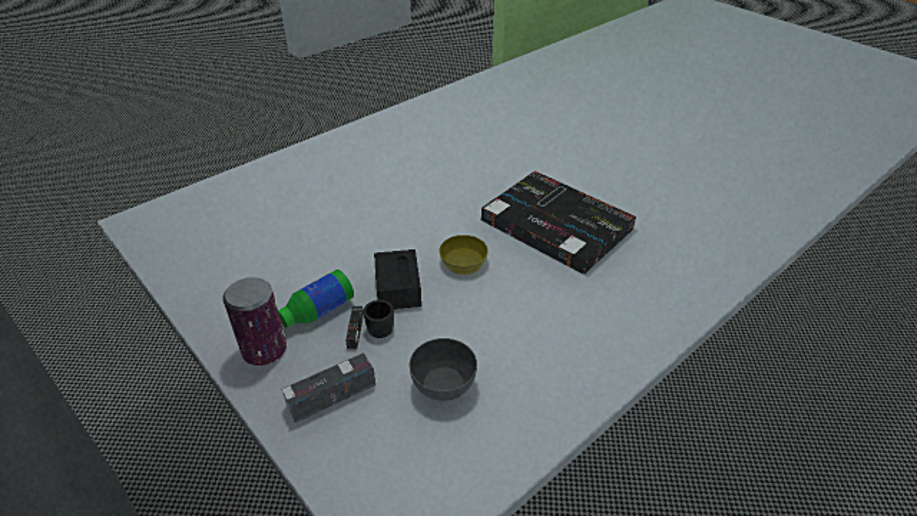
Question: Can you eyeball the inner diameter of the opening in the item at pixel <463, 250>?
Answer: About 80 millimetres

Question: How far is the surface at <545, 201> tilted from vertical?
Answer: About 90 deg

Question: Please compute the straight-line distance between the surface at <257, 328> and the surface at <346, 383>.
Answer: About 145 millimetres

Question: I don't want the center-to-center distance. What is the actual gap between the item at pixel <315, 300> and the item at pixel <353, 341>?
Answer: About 18 millimetres

